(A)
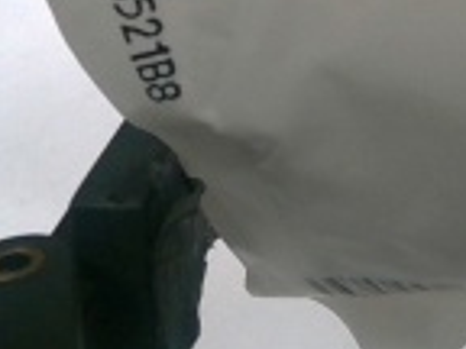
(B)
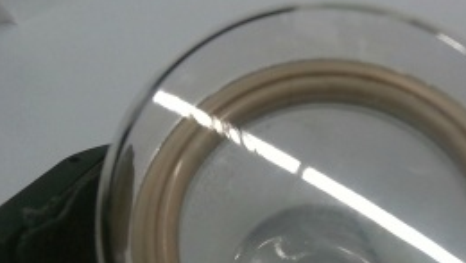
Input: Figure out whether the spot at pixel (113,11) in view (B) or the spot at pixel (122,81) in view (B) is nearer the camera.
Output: spot at pixel (122,81) in view (B)
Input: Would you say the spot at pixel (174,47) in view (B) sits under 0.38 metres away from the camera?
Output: yes
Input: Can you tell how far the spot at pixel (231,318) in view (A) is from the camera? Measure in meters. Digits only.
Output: 0.213
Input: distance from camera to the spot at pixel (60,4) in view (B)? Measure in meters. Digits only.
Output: 0.278
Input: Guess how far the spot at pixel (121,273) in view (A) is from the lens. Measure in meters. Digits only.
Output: 0.078
